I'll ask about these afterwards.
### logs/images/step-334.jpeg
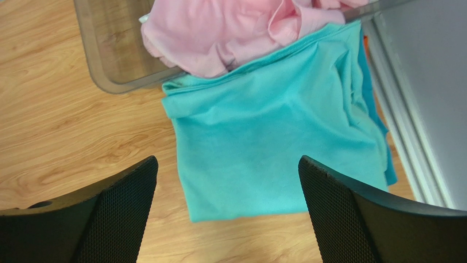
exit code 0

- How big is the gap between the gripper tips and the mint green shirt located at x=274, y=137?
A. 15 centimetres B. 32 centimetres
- A. 15 centimetres
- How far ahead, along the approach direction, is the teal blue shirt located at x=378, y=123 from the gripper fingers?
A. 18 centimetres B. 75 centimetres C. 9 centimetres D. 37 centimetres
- C. 9 centimetres
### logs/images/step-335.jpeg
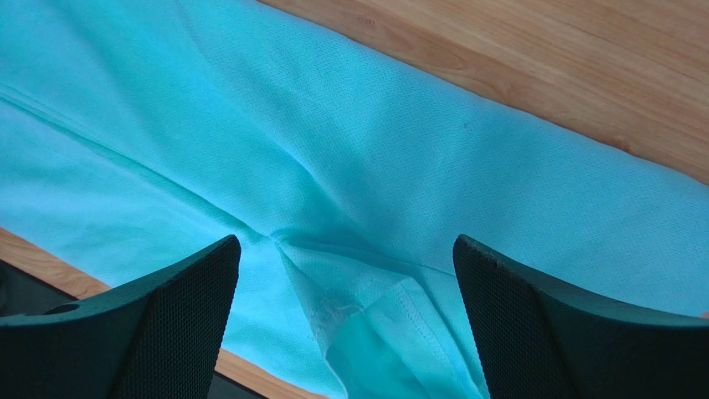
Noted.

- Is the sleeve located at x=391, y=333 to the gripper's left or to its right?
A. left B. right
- B. right
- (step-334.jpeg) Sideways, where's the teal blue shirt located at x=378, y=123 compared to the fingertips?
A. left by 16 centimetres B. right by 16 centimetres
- B. right by 16 centimetres
